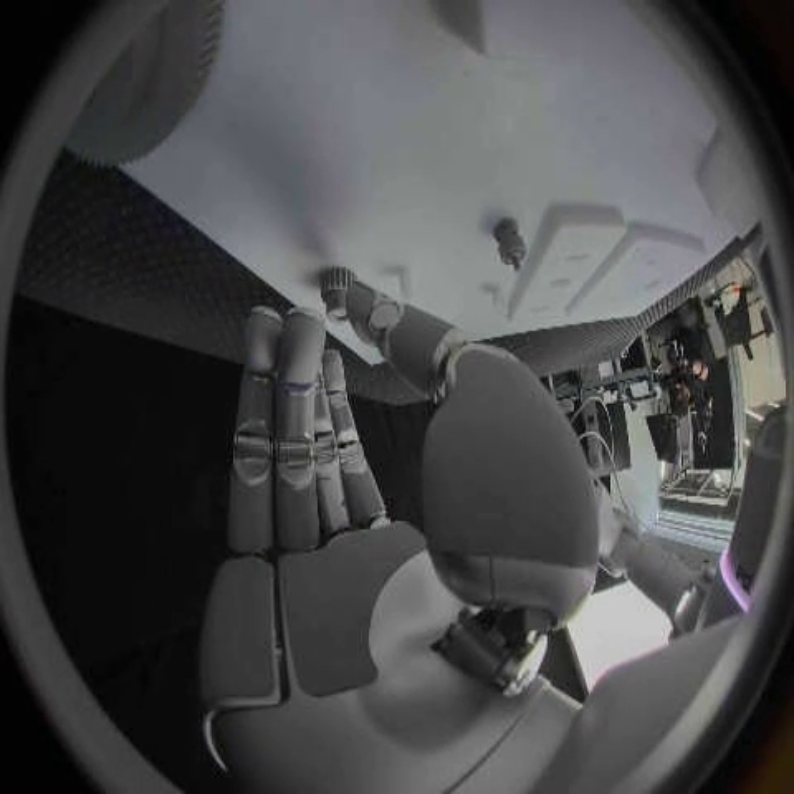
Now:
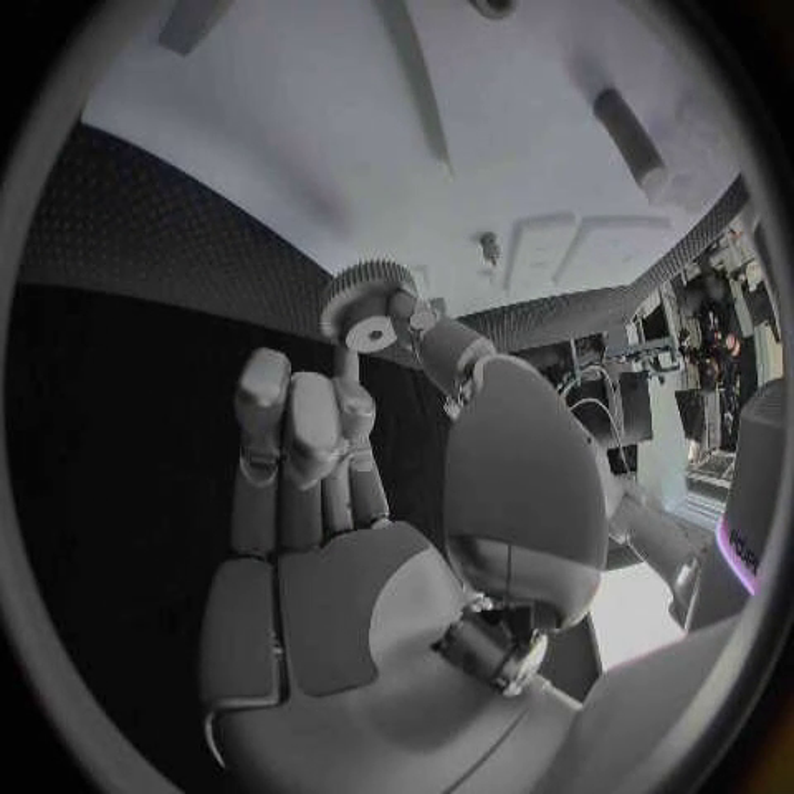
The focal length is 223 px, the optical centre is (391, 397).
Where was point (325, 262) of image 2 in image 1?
[245, 247]
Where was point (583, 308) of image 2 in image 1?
[580, 342]
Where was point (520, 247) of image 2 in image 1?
[549, 250]
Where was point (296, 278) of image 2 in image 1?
[213, 277]
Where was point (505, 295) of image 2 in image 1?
[505, 323]
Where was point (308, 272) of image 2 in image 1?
[227, 266]
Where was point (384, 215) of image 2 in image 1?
[340, 154]
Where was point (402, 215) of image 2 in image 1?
[374, 158]
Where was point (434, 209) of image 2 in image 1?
[431, 152]
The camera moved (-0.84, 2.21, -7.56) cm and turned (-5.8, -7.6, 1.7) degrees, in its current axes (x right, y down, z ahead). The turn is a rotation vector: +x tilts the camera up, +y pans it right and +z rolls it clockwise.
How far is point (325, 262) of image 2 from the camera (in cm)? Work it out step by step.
Same point in image 1: (245, 247)
Lens distortion: too large to triangulate
Depth ≈ 16.6 cm
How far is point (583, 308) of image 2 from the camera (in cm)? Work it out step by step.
Same point in image 1: (580, 342)
Lens distortion: too large to triangulate
Depth ≈ 31.1 cm
